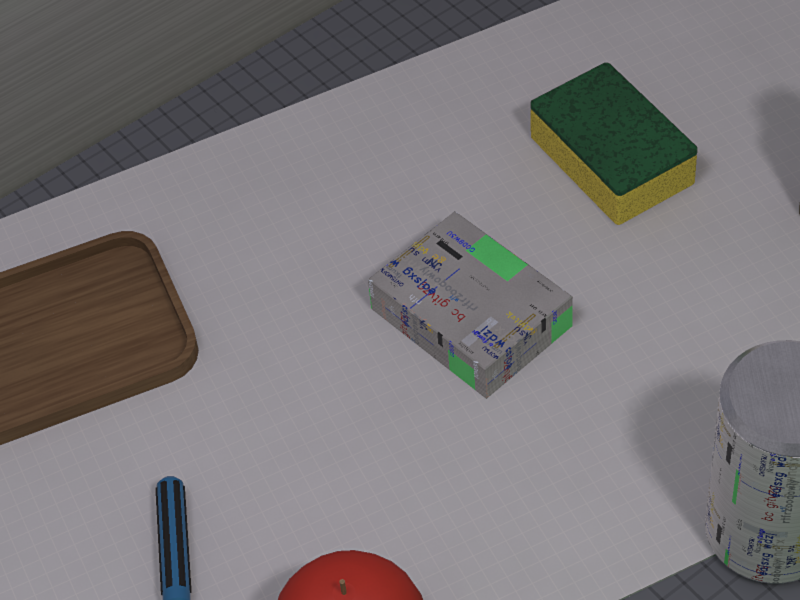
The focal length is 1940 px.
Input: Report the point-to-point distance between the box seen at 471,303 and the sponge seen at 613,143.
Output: 13.9 centimetres.
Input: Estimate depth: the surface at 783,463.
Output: 88.3 centimetres.
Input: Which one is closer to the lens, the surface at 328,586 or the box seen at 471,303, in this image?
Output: The surface at 328,586.
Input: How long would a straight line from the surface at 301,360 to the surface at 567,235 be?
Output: 17.3 centimetres.
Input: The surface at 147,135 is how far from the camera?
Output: 119.4 centimetres.
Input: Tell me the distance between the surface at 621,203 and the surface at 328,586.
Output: 31.8 centimetres.
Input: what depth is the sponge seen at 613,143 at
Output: 112.0 centimetres.
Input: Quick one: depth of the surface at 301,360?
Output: 107.6 centimetres.
